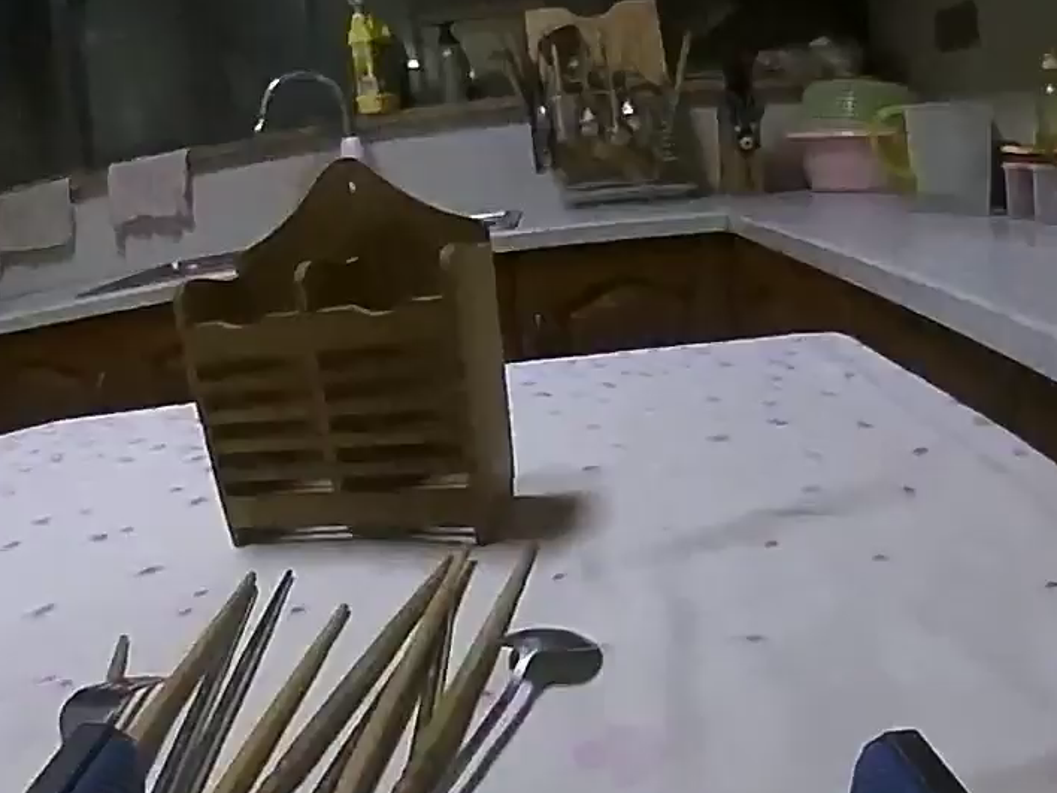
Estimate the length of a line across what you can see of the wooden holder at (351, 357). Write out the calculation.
Real size ≈ 18.7 cm
Edge pixels: (324, 170), (357, 533)
Apparent size = √((357 - 324)² + (533 - 170)²) = 364 px
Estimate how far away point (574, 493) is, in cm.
46.7
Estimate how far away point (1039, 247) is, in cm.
78.8
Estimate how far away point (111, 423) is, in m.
0.758
